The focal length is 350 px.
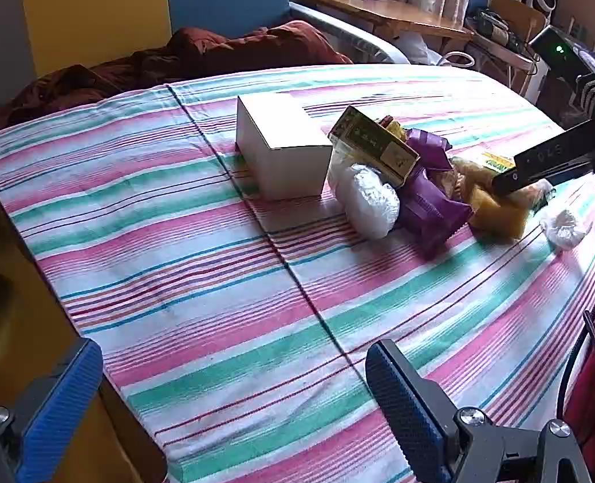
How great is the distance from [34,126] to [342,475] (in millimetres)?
464

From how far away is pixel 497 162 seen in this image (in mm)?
293

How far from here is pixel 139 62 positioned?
2.270 ft

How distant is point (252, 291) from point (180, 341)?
0.056 m

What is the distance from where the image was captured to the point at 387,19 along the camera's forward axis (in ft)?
2.848

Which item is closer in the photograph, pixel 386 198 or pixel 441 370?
pixel 441 370

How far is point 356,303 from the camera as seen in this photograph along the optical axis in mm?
224

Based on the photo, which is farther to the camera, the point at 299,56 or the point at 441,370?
the point at 299,56

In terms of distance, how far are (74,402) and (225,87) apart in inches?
16.72

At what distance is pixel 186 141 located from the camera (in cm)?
32.3

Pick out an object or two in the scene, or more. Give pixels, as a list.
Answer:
- gold tin (13, 238)

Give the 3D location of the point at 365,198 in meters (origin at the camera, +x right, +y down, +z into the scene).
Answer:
(0.049, -0.030, 0.248)

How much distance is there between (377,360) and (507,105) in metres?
0.707

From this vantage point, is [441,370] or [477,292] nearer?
[441,370]

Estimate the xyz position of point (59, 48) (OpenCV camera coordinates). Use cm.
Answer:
(-57.6, -50.1, 63.9)

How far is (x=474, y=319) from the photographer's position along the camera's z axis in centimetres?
22.7

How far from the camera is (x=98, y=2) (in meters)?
0.626

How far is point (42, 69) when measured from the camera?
64.2 centimetres
